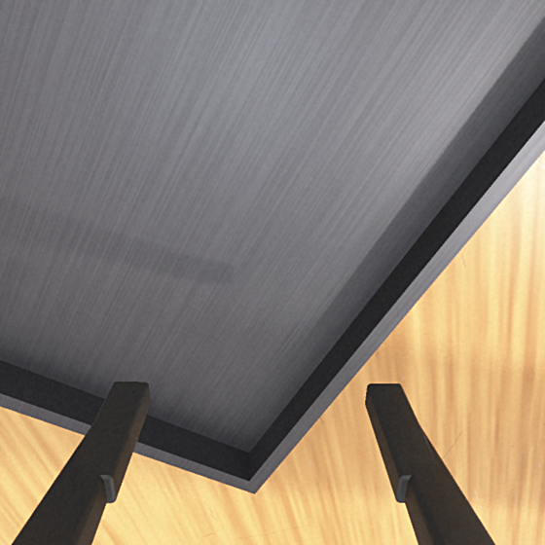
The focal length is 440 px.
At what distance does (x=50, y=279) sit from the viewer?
16.0 cm

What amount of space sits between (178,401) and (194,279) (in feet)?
0.196

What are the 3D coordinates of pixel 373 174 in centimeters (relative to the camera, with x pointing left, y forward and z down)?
(-3.3, 14.7, -3.2)

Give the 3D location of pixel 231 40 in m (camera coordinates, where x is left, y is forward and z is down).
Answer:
(0.012, 0.127, -0.066)

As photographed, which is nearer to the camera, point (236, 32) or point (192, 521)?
point (236, 32)

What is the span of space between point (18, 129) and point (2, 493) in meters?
0.179

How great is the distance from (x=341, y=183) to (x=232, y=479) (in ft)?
0.435

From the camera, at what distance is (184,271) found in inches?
6.32

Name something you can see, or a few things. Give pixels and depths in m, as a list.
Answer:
- tray [241,200]: 0.149 m

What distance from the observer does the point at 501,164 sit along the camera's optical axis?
13.5 centimetres

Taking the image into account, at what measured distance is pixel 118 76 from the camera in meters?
0.130

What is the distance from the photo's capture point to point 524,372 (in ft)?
0.635

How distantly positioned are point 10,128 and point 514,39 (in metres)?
0.153

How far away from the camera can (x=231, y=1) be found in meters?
0.123

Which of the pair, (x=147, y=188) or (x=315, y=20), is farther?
(x=147, y=188)

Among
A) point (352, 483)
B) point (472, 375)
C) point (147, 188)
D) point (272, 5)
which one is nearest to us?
point (272, 5)

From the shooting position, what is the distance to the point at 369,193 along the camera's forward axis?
0.492 feet

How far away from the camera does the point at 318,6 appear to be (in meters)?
0.124
